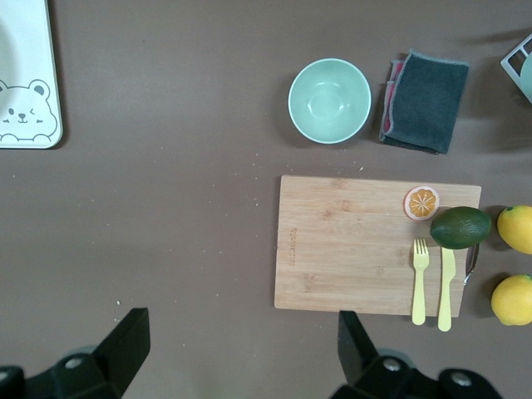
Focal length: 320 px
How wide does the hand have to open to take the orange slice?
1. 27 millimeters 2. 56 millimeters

2.

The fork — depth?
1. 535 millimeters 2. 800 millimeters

1.

